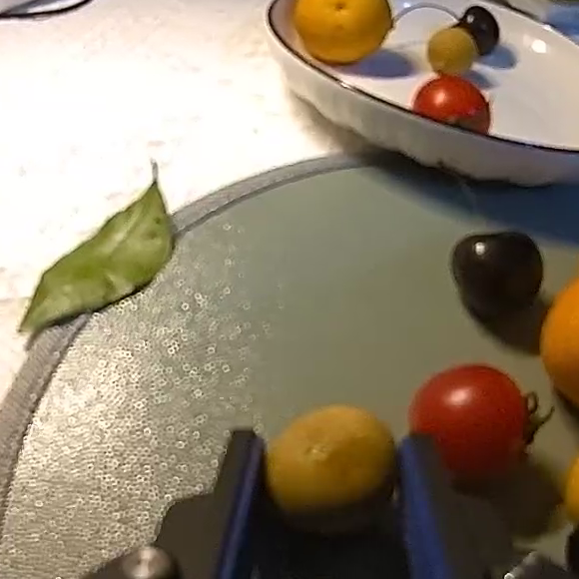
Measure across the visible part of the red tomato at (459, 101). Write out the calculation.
True size ≈ 2.8 cm
Edges: (417, 90), (490, 110)
Apparent size = √((490 − 417)² + (110 − 90)²) = 76 px
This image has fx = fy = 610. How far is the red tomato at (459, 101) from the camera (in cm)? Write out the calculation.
Depth = focal length × true size / apparent size = 610 × 2.8 / 76 = 22.5 cm
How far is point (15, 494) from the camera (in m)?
0.117
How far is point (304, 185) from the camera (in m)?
0.207
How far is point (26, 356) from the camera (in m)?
0.143
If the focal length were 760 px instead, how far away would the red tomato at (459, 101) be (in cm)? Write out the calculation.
Depth = focal length × true size / apparent size = 760 × 2.8 / 76 = 28.0 cm
